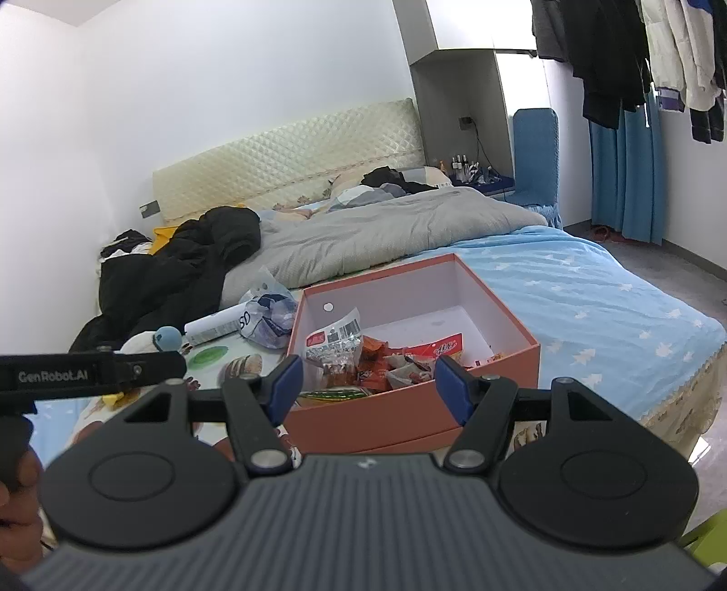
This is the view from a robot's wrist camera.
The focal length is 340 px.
Are the camera and the light blue star-print bedsheet at x=604, y=291 separated by more than 3 ft?
[A] No [B] Yes
[A] No
Distance of pixel x=311, y=341 from camera < 3 ft?
[A] Yes [B] No
[A] Yes
What distance is there between the light blue star-print bedsheet at x=604, y=291 and pixel x=357, y=434? Round it.
2 ft
If I drew a straight line from pixel x=498, y=97 to pixel x=420, y=134, how long would it be?
[A] 1 ft [B] 2 ft
[B] 2 ft
